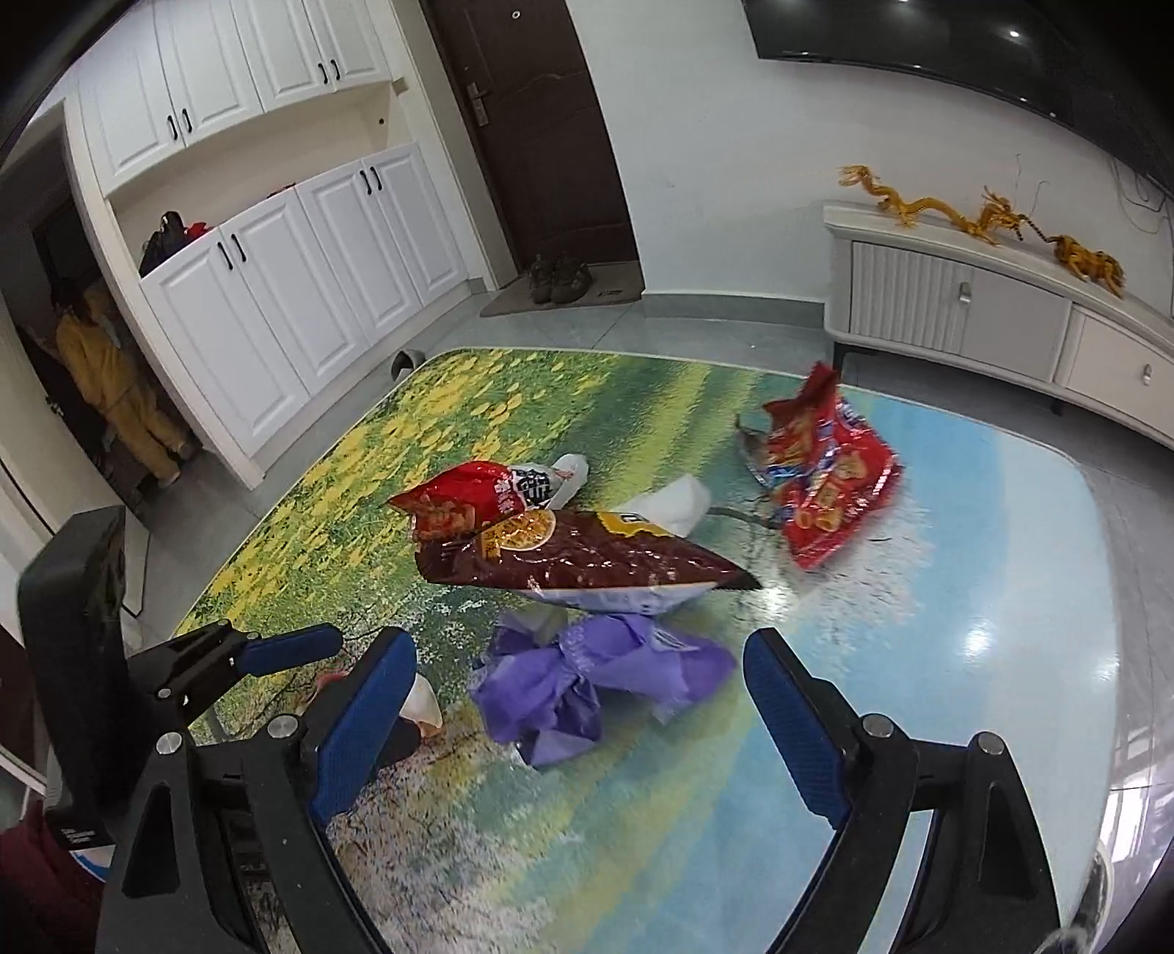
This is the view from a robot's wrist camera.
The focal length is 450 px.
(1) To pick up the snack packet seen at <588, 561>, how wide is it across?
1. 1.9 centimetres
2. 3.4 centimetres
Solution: 2. 3.4 centimetres
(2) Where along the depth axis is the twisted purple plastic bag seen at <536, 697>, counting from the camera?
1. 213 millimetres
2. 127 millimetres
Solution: 2. 127 millimetres
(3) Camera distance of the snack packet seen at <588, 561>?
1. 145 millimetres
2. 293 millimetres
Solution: 1. 145 millimetres
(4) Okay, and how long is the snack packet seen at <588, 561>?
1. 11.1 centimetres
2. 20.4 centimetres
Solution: 1. 11.1 centimetres
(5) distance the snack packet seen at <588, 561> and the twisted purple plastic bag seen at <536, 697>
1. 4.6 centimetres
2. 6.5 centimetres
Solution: 1. 4.6 centimetres
